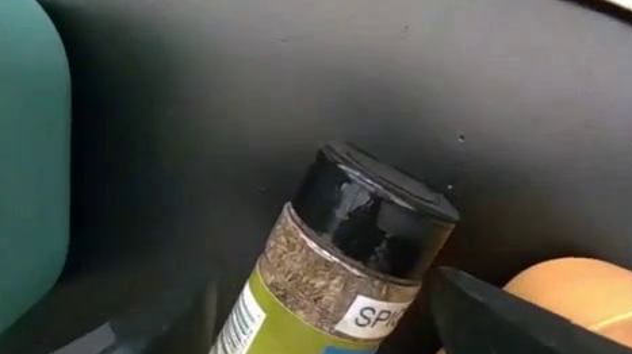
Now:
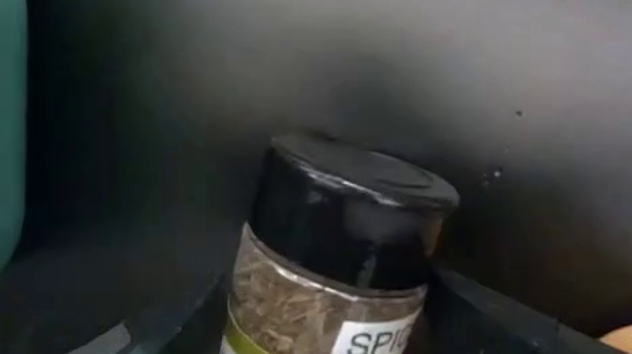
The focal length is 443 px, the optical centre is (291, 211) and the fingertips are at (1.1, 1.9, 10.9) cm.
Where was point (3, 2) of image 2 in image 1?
[55, 75]
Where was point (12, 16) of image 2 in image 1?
[61, 86]
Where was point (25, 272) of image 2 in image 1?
[68, 293]
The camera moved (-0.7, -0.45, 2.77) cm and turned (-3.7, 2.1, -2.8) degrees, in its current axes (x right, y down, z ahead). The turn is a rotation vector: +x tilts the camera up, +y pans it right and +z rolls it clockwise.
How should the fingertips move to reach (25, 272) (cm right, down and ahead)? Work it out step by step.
Same point in image 1: (68, 293)
Lens distortion: small, but there's too little parallax to triangulate reliably
Estimated depth ≈ 16.0 cm
Right of the camera = (x − centre x) × depth ÷ focal length = (25 − 291) × 16.0 ÷ 443 = -9.6 cm
Down from the camera = (y − centre y) × depth ÷ focal length = (272 − 211) × 16.0 ÷ 443 = 2.2 cm
From the fingertips = (right, down, depth) − fingertips = (-9.6, 2.2, 16.0) − (1.1, 1.9, 10.9) = (-10.7, 0.3, 5.1) cm
If I closed now, would that point be between the fingertips? no
